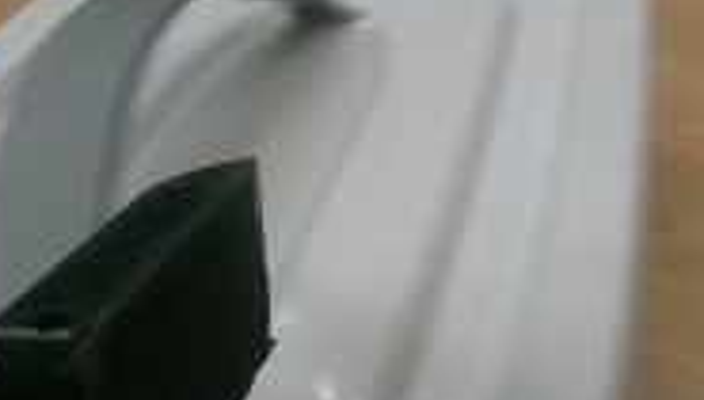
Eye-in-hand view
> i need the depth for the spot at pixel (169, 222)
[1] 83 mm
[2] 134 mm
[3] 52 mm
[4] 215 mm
1
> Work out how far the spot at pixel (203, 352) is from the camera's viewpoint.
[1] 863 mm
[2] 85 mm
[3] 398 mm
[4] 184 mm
2
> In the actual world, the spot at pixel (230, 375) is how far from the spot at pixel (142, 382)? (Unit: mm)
16 mm
